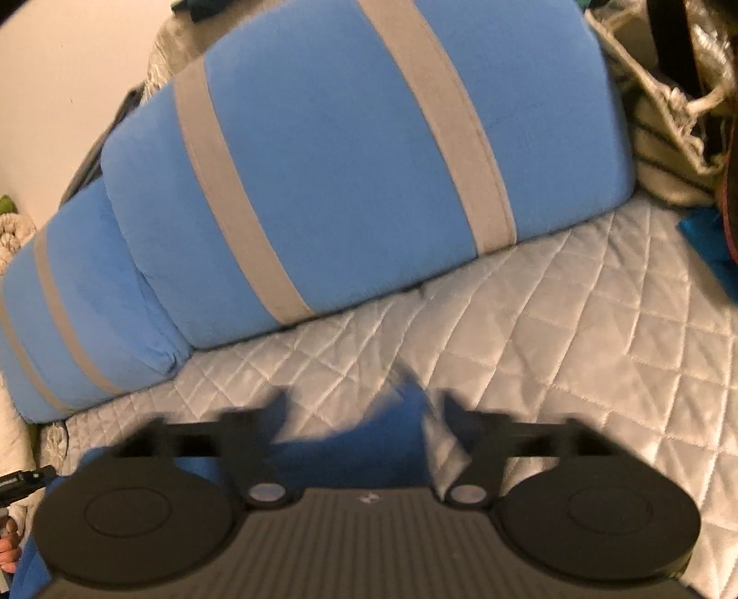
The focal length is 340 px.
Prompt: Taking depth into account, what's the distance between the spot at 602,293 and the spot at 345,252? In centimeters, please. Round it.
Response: 23 cm

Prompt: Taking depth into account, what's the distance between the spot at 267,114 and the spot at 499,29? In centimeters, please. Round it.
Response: 22 cm

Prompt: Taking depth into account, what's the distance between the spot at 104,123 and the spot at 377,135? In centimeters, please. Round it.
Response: 69 cm

